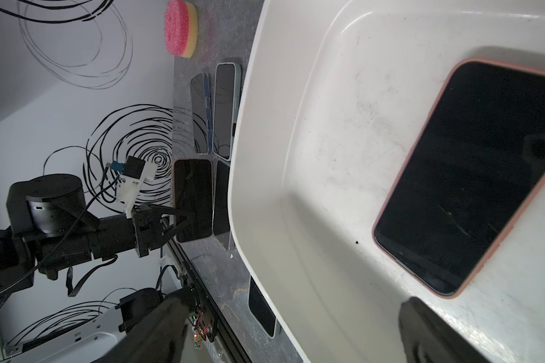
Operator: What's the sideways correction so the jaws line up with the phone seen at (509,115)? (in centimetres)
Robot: Roughly 12.9 cm to the right.
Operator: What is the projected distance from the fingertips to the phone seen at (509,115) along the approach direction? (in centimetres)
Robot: Around 8.3 cm forward.
